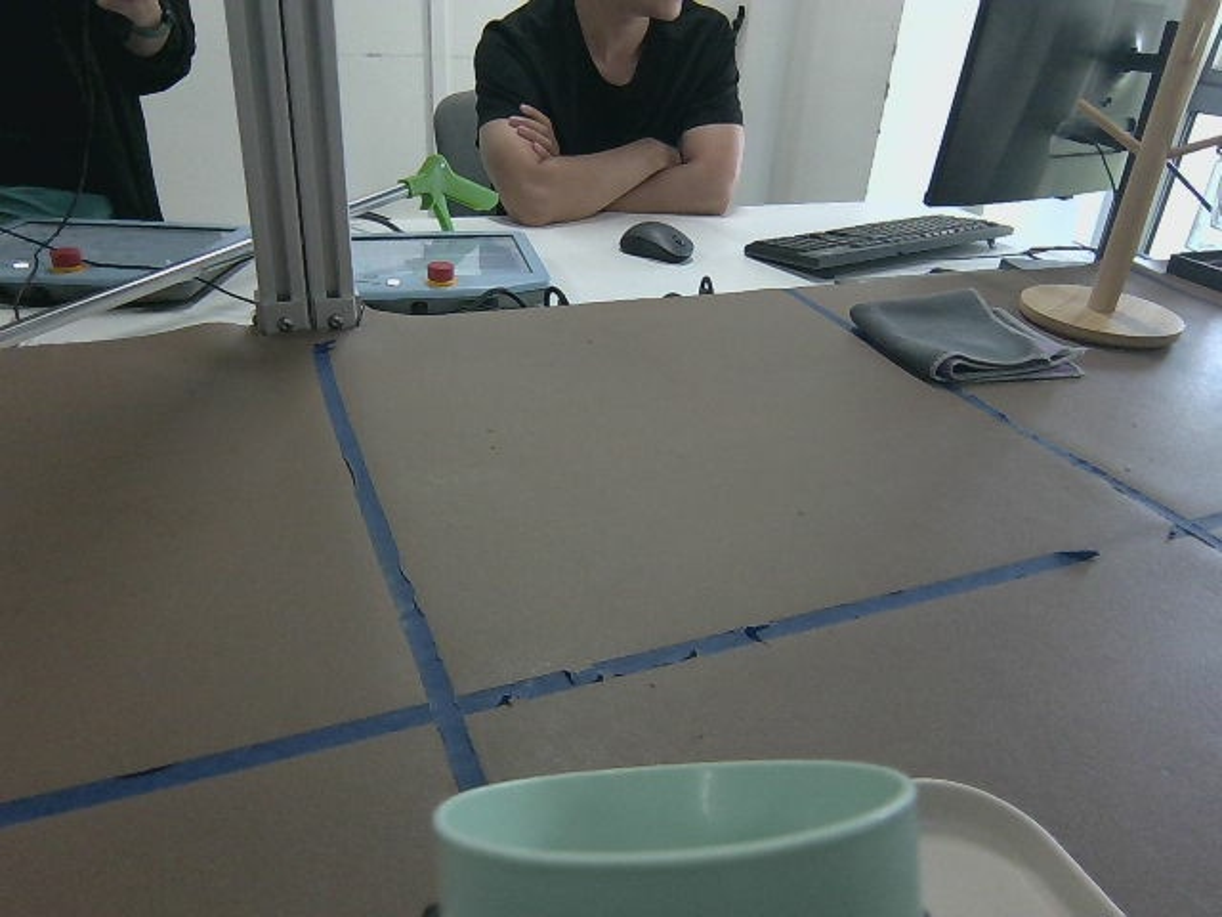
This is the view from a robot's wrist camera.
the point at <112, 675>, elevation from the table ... 0 centimetres.
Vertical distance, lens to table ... 23 centimetres.
